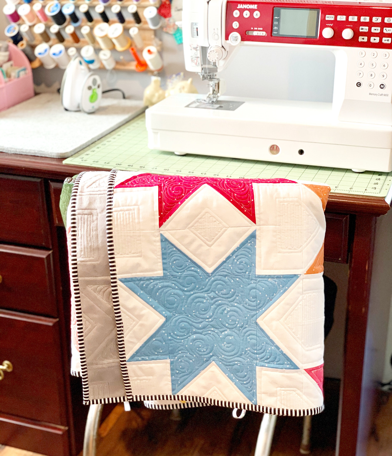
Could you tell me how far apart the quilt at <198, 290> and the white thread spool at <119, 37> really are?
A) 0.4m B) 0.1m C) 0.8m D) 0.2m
C
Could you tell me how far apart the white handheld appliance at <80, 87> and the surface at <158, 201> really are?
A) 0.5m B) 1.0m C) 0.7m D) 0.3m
C
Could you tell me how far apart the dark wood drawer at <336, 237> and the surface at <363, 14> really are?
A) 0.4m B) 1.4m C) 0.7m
A
